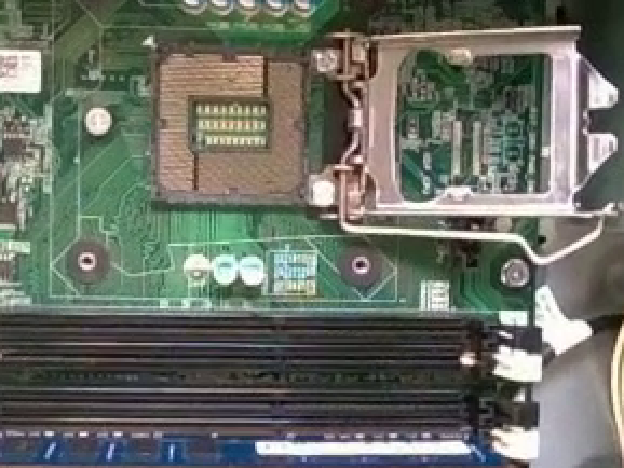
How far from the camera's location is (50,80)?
0.224 m

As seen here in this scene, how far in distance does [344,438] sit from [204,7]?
0.393ft

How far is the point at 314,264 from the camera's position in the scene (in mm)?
236

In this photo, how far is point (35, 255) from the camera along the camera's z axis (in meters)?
0.225

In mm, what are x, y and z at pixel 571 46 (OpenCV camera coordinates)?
(64, -47, 221)

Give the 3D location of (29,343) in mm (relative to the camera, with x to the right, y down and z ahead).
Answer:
(-75, 29, 220)

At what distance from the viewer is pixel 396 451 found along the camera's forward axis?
217 millimetres

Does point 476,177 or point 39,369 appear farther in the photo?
point 476,177

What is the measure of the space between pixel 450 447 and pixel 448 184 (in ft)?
0.233

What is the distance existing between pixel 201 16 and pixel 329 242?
0.070 m

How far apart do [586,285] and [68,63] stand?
16.1cm

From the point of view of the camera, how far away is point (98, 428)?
22.0cm

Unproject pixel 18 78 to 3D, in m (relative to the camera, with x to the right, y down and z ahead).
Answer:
(-0.079, -0.042, 0.222)

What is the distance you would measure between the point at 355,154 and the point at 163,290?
0.064 m

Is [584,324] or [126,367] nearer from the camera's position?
[126,367]

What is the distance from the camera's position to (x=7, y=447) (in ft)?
0.667

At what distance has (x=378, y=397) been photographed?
0.235 meters

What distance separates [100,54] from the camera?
0.739 ft

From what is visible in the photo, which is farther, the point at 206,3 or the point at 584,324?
the point at 584,324

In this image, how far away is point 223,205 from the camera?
23.1 cm

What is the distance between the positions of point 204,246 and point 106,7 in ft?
0.228
